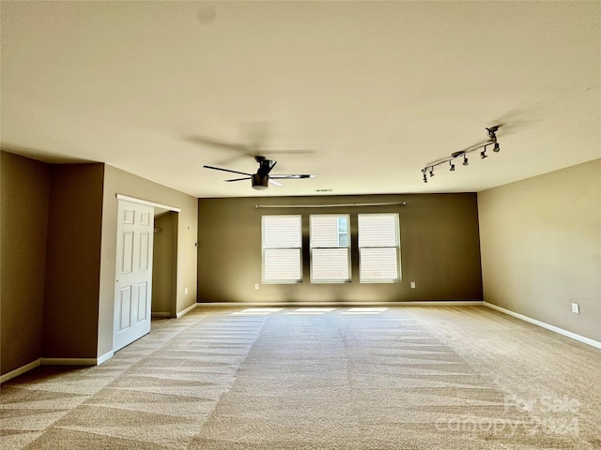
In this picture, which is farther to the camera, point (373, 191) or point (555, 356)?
point (373, 191)

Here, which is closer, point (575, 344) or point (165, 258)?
point (575, 344)

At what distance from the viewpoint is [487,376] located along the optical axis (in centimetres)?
274

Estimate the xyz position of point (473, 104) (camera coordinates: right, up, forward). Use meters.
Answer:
(1.27, 0.88, 1.98)

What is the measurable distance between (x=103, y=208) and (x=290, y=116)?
2.70 m

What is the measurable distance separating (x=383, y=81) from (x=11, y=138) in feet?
10.7

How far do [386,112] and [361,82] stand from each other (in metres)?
0.51

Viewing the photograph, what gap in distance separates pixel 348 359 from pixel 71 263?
11.5 ft

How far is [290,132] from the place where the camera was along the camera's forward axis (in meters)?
2.47

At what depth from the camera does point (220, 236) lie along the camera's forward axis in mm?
6082

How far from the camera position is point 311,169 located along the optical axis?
12.3 ft

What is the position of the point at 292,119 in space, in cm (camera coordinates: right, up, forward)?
(-6, 86, 220)

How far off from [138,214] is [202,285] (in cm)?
247

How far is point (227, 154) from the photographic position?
120 inches

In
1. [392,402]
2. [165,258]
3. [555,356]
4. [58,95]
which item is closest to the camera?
[58,95]

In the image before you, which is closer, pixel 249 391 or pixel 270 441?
pixel 270 441

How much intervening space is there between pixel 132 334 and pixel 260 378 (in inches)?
90.8

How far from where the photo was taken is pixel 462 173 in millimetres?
4199

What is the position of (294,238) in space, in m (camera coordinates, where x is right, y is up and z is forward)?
(-0.14, -0.31, 6.13)

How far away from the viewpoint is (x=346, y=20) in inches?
47.7

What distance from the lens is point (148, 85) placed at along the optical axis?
1691 mm

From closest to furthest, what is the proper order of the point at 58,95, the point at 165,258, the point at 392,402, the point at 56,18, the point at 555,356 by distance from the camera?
the point at 56,18
the point at 58,95
the point at 392,402
the point at 555,356
the point at 165,258

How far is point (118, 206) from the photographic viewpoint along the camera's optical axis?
360cm
